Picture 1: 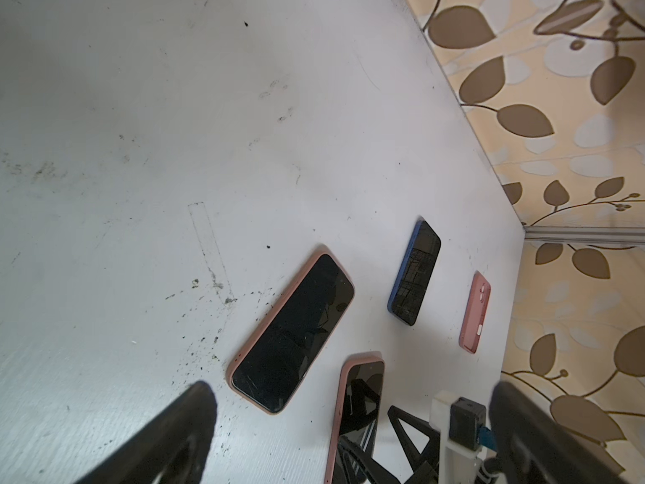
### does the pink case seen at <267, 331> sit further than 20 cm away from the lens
yep

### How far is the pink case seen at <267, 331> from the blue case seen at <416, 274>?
24.9 cm

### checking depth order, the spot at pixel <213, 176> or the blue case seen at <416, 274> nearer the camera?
the spot at pixel <213, 176>

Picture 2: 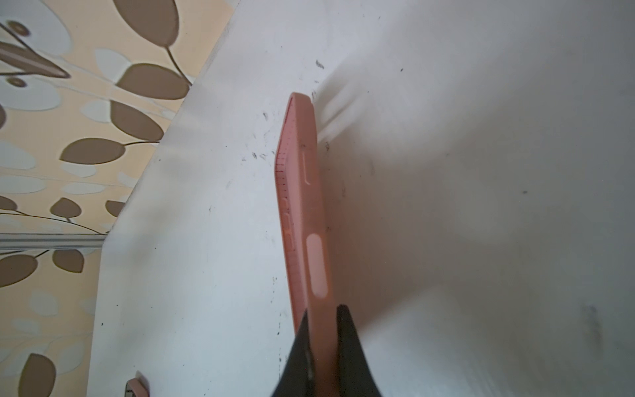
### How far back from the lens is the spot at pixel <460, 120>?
10.9 cm

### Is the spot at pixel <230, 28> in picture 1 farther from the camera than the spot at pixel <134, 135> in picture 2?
nope

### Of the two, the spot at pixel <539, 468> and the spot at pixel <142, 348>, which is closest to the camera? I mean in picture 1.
the spot at pixel <539, 468>

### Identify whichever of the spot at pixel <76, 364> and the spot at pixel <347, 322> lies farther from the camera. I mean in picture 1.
the spot at pixel <347, 322>

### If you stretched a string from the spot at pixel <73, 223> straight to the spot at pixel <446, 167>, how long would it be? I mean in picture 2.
95.3 cm

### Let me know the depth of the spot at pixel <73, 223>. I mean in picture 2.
64.0 cm

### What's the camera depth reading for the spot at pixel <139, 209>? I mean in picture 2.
47.3 cm

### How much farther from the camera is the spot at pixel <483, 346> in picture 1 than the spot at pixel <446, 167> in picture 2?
50.8 cm

